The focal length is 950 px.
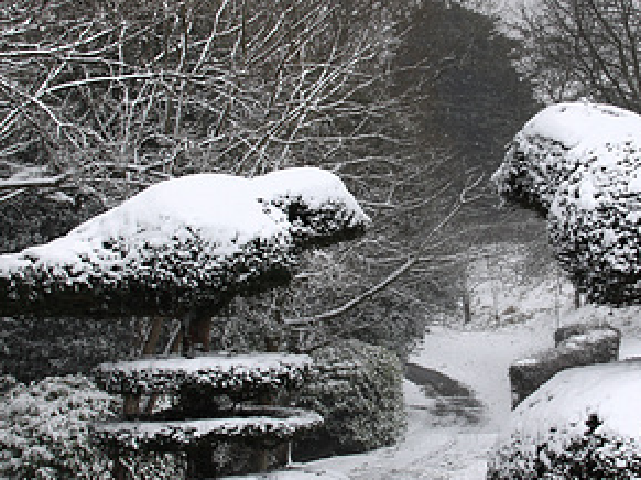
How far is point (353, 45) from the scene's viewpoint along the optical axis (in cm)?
1584

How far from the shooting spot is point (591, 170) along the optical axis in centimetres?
521

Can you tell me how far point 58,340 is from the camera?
13277 mm

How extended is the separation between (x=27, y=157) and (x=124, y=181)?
4.40 metres

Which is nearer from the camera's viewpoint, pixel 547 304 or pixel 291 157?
pixel 291 157

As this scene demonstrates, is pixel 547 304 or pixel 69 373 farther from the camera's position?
pixel 547 304

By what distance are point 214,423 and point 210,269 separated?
0.99 meters

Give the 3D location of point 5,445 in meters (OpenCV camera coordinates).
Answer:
(-3.28, 2.17, 10.42)

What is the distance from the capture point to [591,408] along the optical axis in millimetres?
4639

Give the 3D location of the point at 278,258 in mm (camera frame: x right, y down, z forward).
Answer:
(-255, 119, 6040)

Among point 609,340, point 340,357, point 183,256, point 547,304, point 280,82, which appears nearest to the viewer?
point 183,256

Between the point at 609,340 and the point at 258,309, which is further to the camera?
the point at 609,340

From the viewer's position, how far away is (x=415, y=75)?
70.8 feet

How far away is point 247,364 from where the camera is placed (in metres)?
6.21

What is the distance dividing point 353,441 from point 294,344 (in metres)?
2.58

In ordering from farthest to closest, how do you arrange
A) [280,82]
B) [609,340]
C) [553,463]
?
[609,340], [280,82], [553,463]

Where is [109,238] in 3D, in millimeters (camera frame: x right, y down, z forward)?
(-1313, -5, 6163)

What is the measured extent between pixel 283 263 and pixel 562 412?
2108 millimetres

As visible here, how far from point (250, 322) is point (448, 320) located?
21.8 meters

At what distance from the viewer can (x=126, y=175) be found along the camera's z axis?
1110 cm

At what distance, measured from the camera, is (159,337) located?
13487 mm

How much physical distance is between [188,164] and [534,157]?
700 centimetres

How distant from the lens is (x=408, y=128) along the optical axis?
661 inches
